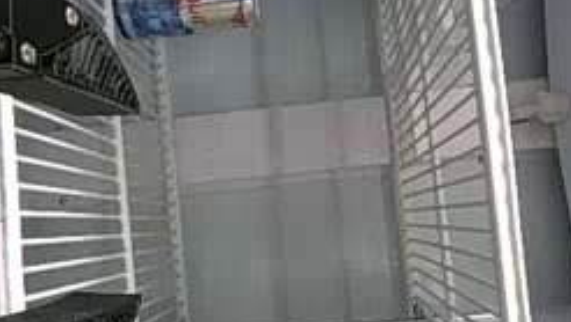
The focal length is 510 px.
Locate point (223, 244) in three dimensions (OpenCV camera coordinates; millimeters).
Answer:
(-76, 106, 629)

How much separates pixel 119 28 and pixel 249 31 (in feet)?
0.685

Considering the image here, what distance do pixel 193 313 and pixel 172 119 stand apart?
0.809 ft

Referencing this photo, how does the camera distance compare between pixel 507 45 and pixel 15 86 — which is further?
pixel 507 45

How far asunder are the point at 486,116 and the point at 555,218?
0.400 meters

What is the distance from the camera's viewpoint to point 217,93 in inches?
25.78

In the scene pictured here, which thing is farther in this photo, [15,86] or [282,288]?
[282,288]

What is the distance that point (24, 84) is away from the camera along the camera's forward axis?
5.55 inches

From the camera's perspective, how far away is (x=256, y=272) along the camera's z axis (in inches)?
24.71

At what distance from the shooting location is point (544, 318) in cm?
51.8

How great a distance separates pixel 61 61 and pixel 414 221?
1.696 ft

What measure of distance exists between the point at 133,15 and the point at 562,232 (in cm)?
53.8

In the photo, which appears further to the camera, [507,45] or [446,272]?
[507,45]

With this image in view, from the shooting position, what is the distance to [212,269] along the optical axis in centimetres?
62.9

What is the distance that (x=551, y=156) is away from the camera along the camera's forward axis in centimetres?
60.2

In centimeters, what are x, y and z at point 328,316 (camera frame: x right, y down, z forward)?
(5.4, 19.4, 61.3)

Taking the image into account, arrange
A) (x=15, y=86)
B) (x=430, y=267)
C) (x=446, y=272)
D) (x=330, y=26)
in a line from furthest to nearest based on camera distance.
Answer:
(x=330, y=26) > (x=430, y=267) > (x=446, y=272) > (x=15, y=86)

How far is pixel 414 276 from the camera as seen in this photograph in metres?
0.585

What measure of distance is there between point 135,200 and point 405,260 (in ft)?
1.108

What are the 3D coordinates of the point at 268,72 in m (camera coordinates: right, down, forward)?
(-0.021, -0.111, 0.653)

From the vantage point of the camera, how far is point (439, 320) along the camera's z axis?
1.673 feet

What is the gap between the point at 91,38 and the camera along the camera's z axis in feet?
0.514

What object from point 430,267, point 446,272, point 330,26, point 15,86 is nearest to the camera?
point 15,86
